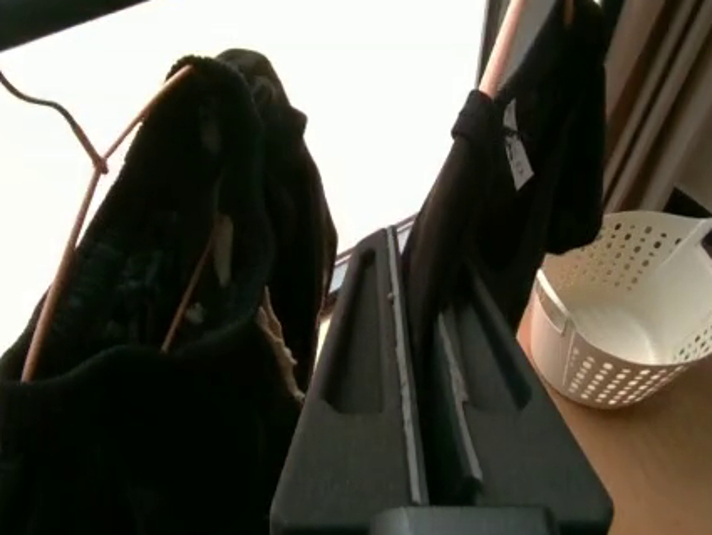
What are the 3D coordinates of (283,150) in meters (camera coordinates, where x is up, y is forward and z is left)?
(0.096, 0.446, 0.058)

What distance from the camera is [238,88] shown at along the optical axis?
0.353m

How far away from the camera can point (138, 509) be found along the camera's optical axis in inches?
11.16

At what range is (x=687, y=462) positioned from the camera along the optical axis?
116.7 centimetres

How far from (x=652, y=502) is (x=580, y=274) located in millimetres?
539

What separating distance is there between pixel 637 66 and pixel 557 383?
28.80 inches

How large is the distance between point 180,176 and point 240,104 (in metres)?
0.062

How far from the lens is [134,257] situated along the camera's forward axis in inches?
13.40

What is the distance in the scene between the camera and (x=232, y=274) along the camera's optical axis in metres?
0.392

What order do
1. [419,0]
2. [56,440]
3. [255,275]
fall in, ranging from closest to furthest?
[56,440] → [255,275] → [419,0]

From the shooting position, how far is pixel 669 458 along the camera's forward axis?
1176mm

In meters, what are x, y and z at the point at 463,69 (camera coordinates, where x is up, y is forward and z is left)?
(0.396, 1.084, -0.215)

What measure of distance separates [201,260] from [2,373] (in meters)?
0.166

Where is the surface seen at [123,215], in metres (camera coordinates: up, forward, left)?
(0.032, 0.336, 0.142)

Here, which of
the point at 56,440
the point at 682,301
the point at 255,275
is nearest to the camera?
the point at 56,440

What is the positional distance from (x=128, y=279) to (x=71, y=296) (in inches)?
1.43

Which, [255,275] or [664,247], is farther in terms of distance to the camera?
[664,247]

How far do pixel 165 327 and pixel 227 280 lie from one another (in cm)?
5.6

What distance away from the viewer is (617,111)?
4.156ft

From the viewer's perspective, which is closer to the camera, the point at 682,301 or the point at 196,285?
the point at 196,285

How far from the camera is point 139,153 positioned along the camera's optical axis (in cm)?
33.5

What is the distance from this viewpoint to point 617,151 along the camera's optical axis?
1.345 meters

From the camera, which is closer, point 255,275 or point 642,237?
point 255,275
